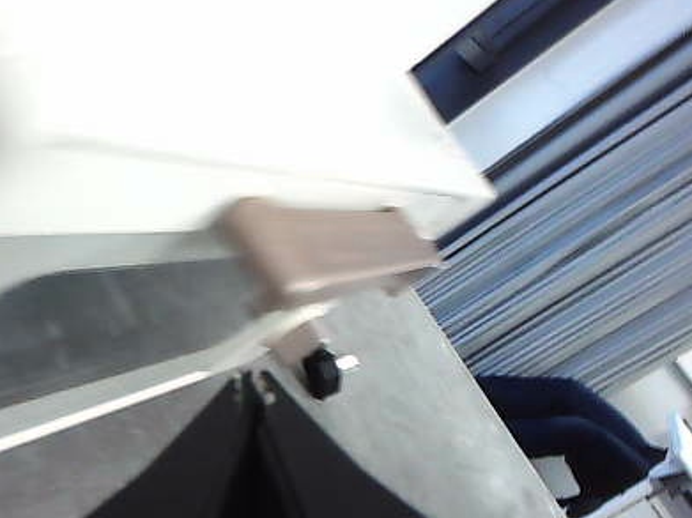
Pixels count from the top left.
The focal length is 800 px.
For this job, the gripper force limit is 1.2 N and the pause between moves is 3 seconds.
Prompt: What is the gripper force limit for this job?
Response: 1.2 N

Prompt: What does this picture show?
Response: It shows a blurry, tilted close-up of a white structure with a pinkish-brown blocky piece, beside a grey ridged surface and dark blue items.

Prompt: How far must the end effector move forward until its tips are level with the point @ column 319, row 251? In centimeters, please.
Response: 9.5 centimetres

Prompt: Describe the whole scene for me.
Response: The view is tilted and blurry, with a large bright white surface at the upper left and a pinkish-brown blocky piece at its lower edge. A grey surface lies below, with dark gripper parts at the bottom of the view. On the right are a grey ridged surface and some dark blue items.

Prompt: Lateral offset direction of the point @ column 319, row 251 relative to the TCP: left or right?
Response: Right

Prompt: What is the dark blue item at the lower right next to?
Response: The grey ridged surface

